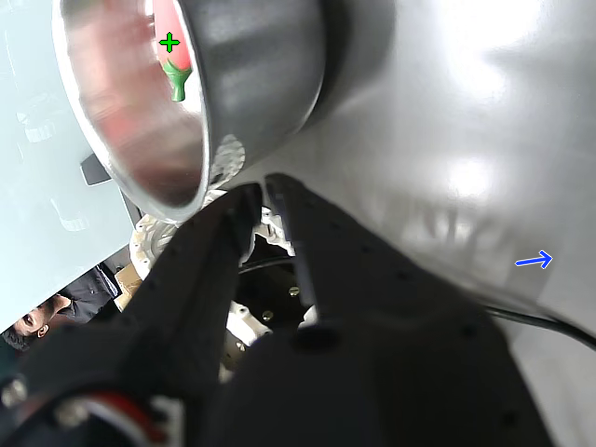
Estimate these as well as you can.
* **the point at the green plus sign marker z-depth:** 0.248 m
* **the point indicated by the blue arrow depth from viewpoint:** 0.183 m
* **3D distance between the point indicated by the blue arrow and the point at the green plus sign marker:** 0.280 m
